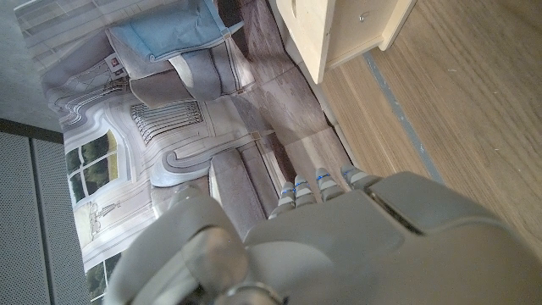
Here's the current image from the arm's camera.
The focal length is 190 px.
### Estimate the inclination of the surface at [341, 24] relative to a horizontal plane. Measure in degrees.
85

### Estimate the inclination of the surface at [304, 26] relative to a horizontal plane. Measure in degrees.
1

